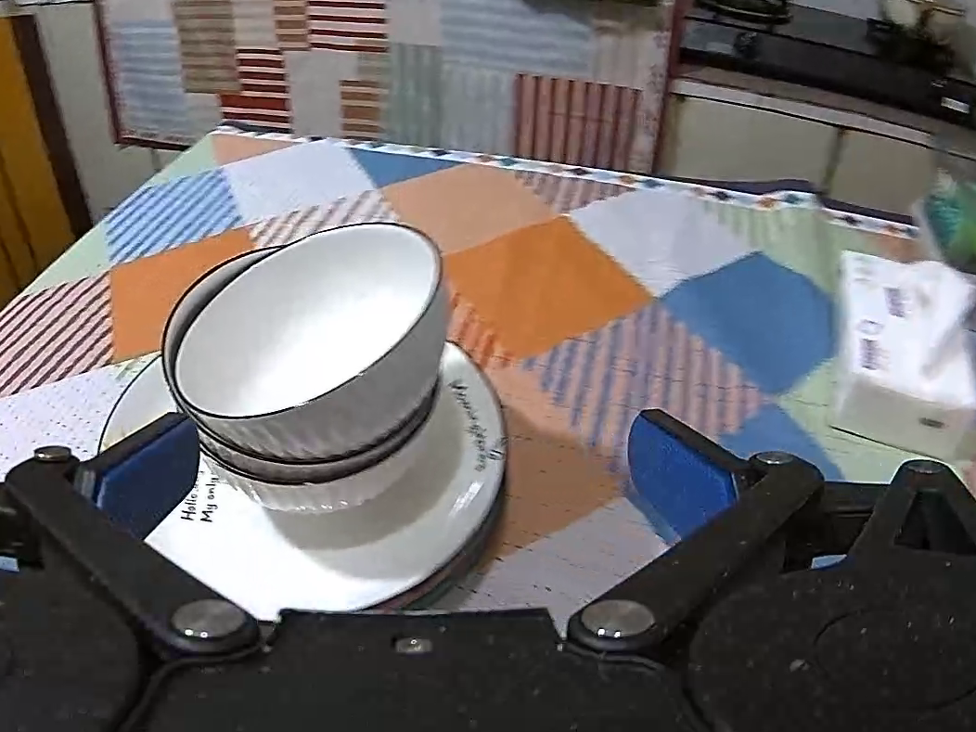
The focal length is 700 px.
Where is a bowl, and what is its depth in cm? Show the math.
Location: (315, 350)
Opposite edges: (224, 443), (427, 239)
Span in the image = √((427 − 224)² + (443 − 239)²) = 288 px
Actual span ≈ 11.1 cm
Distance = focal length × actual span ÷ span in the image = 700 × 11.1 ÷ 288 = 27.0 cm
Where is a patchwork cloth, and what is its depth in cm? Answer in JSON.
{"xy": [604, 295], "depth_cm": 50.7}
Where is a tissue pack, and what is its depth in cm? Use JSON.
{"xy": [908, 379], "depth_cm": 33.8}
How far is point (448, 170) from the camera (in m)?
0.675
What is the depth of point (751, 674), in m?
0.046
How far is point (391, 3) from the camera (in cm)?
140.6
